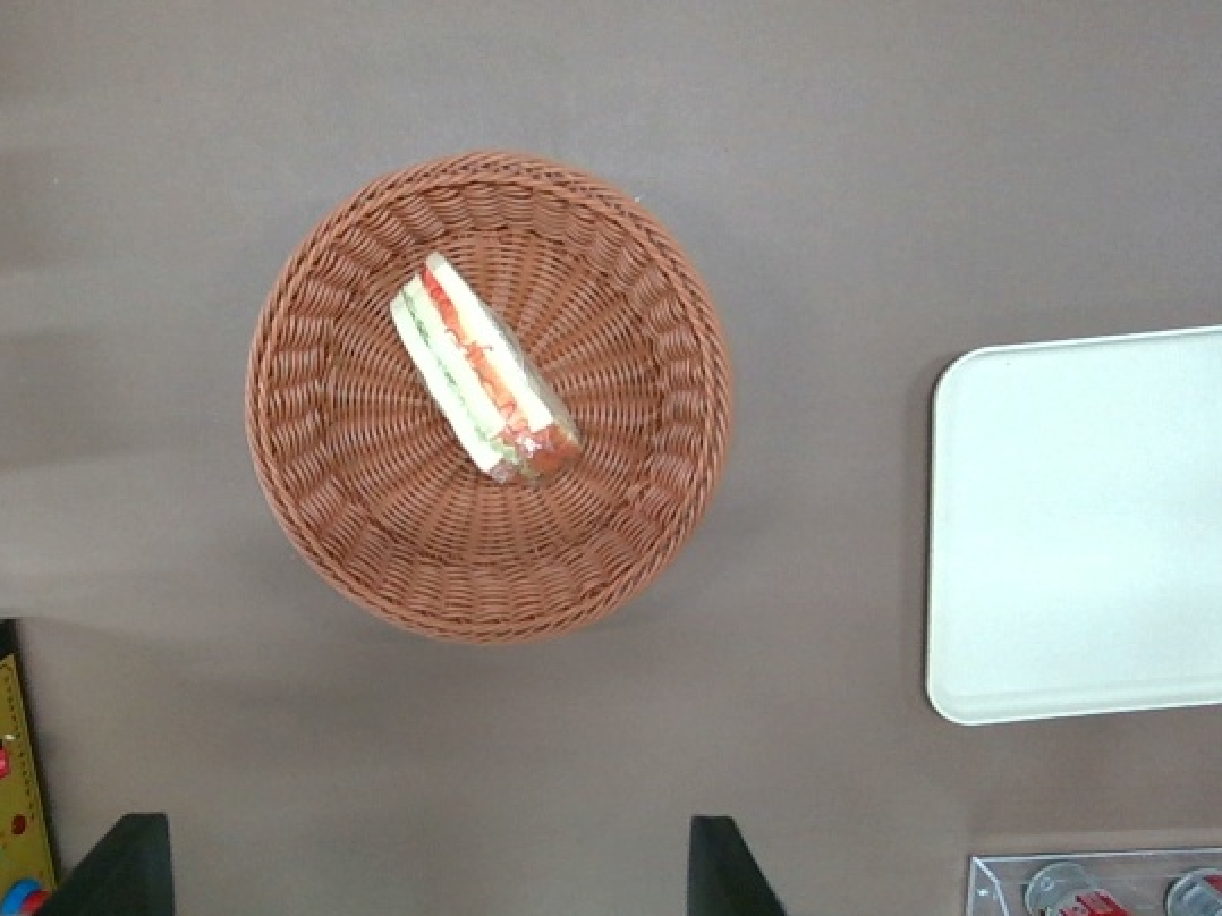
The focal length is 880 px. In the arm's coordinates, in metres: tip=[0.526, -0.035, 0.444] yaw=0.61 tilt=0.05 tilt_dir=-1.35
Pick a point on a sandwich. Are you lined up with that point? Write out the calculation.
Sandwich: pixel (481, 372)
Going straight down, the gripper lands at: (494, 486)
Offset right in the picture ≈ -0.004 m
Offset up in the picture ≈ 0.077 m
Picture right, in the arm's axes = (cos(yaw), sin(yaw)) = (cos(0.61), sin(0.61)) = (0.820, 0.573)
Picture up, in the arm's axes = (-sin(yaw), cos(yaw)) = (-0.573, 0.820)
Move = offset right × picture right + offset up × picture up = -0.004 × (0.820, 0.573) + 0.077 × (-0.573, 0.820) = (-0.047, 0.061) m
Goal = tip + move = (0.526, -0.035) + (-0.047, 0.061) = (0.479, 0.026) m
Length of the move = √((-0.047)² + 0.061²) = 0.077 m
Lined up (within 0.02 m)? 0.077 ≥ 0.02, so no
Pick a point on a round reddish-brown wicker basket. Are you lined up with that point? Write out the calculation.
Round reddish-brown wicker basket: pixel (316, 445)
Going straight down, the gripper lands at: (494, 486)
Offset right in the picture ≈ -0.115 m
Offset up in the picture ≈ 0.029 m
Picture right, in the arm's axes = (cos(yaw), sin(yaw)) = (cos(0.61), sin(0.61)) = (0.820, 0.573)
Picture up, in the arm's axes = (-sin(yaw), cos(yaw)) = (-0.573, 0.820)
Move = offset right × picture right + offset up × picture up = -0.115 × (0.820, 0.573) + 0.029 × (-0.573, 0.820) = (-0.111, -0.042) m
Goal = tip + move = (0.526, -0.035) + (-0.111, -0.042) = (0.415, -0.077) m
Length of the move = √((-0.111)² + (-0.042)²) = 0.119 m
Lined up (within 0.02 m)? 0.119 ≥ 0.02, so no
